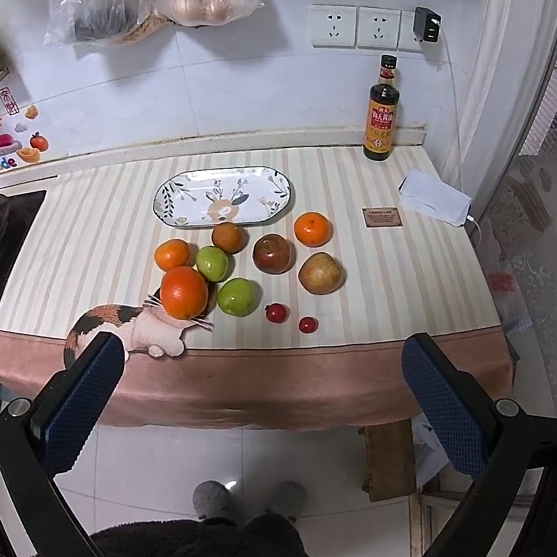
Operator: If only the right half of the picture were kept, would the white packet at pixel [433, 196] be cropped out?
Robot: no
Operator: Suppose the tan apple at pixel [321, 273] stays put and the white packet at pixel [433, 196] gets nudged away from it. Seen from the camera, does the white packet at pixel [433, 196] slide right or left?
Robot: right
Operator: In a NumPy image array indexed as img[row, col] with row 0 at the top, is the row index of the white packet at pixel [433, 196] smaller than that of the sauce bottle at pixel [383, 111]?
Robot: no
